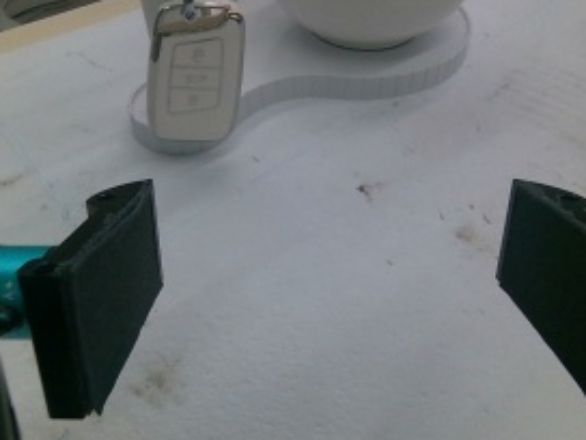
If you stretched a string from the white key fob at (199, 46) straight to the white bowl at (367, 3), how long would it be? Round it. Don't use digits. four inches
Could you tell me whether the white key fob at (199, 46) would fit into a gap 2 inches wide? yes
